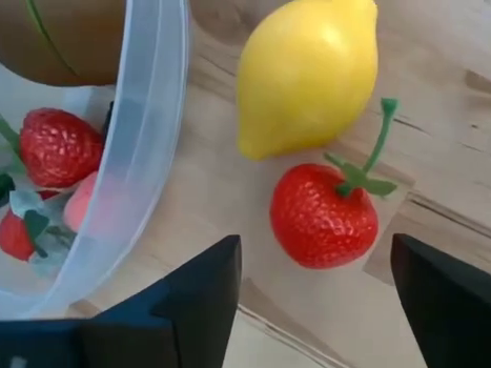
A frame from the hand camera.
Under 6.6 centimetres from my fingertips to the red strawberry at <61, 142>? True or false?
False
